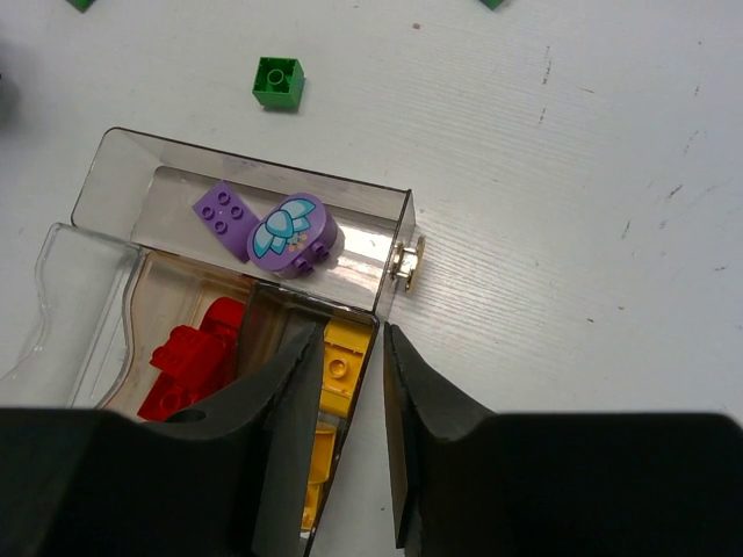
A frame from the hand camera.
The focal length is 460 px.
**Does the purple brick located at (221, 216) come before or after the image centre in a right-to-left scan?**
after

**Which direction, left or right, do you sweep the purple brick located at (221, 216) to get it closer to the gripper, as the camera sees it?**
right

